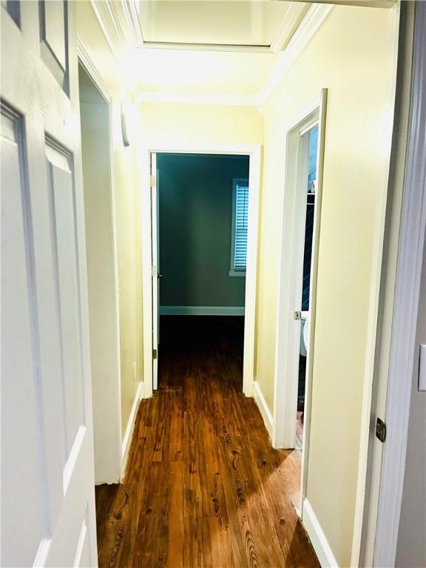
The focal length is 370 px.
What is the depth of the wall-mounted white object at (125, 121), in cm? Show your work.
Edges: (123, 101), (127, 147)
True size ≈ 27.1 cm
Apparent size = √((127 - 123)² + (147 - 101)²) = 46 px
Distance from the camera = focal length · true size / apparent size = 370 · 27.1 / 46 = 218.0 cm
